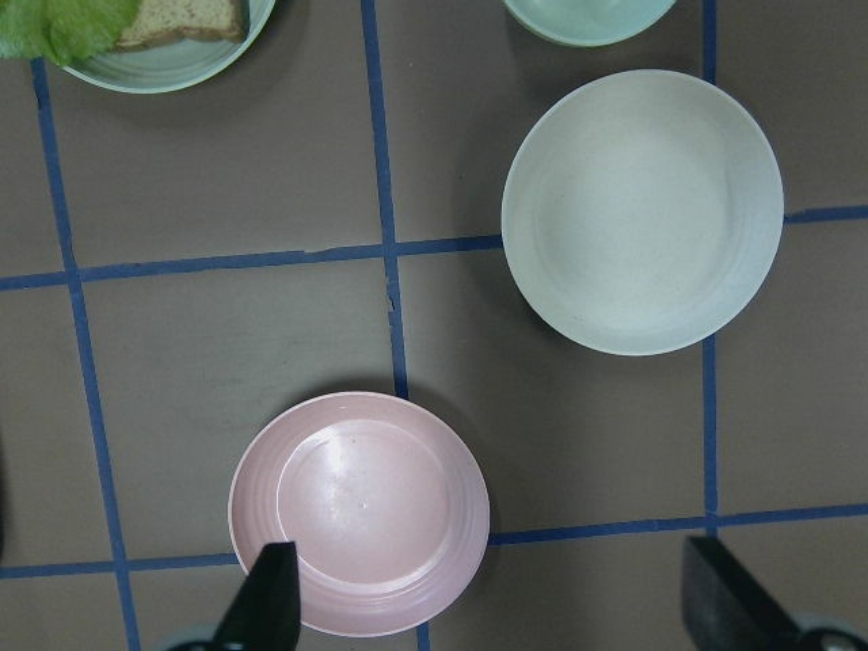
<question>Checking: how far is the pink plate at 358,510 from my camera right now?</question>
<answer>The depth is 51.2 cm.</answer>
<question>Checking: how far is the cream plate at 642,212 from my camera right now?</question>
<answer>The depth is 47.1 cm.</answer>
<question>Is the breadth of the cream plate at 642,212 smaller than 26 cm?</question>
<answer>Yes.</answer>
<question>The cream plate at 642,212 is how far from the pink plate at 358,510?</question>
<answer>I get 32.3 cm.</answer>
